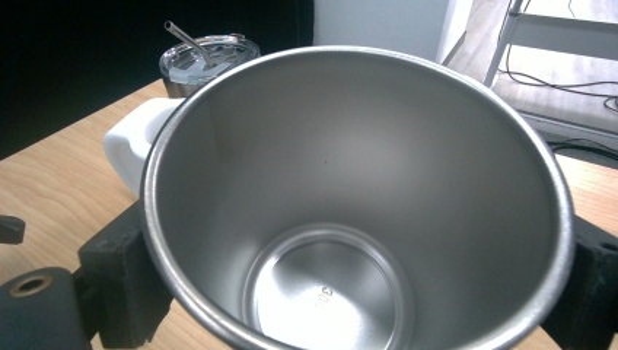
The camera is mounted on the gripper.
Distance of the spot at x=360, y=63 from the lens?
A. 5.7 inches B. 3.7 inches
B

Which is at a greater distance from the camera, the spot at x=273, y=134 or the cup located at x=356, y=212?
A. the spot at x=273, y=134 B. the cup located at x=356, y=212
B

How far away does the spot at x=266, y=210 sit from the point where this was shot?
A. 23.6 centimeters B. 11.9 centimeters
B

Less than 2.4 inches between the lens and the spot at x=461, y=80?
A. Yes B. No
B

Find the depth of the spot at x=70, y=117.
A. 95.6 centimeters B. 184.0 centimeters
A

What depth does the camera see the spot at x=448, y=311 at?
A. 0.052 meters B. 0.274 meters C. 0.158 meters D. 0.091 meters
D

